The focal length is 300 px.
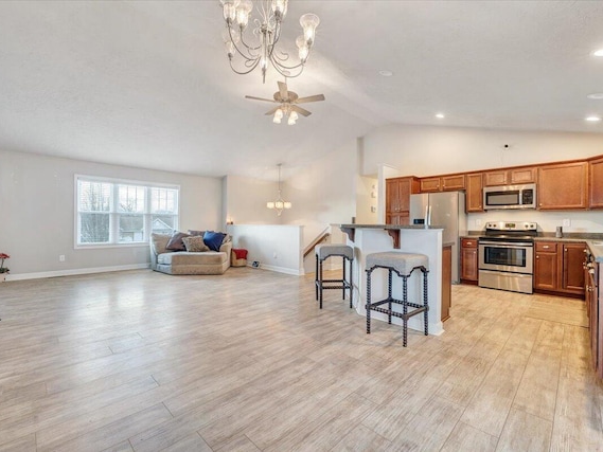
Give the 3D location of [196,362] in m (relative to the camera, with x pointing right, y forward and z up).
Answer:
(-0.83, 2.38, -1.08)

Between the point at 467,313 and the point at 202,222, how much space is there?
267 inches

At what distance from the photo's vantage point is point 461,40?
2482 millimetres

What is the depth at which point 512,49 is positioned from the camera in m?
2.43

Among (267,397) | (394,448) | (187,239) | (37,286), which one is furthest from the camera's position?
(187,239)

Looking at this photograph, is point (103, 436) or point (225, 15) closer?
point (103, 436)

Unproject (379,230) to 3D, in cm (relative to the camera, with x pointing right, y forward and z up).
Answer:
(93, 350, -5)

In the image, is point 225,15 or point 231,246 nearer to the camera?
point 225,15

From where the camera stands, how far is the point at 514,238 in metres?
4.73

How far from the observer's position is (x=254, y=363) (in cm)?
235

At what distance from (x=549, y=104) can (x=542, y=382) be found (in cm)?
309

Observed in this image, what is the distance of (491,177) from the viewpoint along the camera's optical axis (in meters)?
5.24

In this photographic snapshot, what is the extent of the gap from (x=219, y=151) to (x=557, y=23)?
6.15 metres

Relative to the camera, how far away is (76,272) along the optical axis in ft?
20.8

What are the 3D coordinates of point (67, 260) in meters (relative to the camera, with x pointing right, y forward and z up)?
(-4.82, 6.25, -0.72)

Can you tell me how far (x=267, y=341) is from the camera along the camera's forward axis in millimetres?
2800

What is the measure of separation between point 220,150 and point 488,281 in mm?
5983

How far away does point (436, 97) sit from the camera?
13.2ft

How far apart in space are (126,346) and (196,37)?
3.61 m

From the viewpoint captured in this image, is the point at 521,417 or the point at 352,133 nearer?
the point at 521,417

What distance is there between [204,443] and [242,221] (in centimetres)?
747

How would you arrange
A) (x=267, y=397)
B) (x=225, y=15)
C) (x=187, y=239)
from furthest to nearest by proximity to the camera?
(x=187, y=239) > (x=225, y=15) > (x=267, y=397)

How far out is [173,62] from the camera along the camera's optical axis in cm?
421
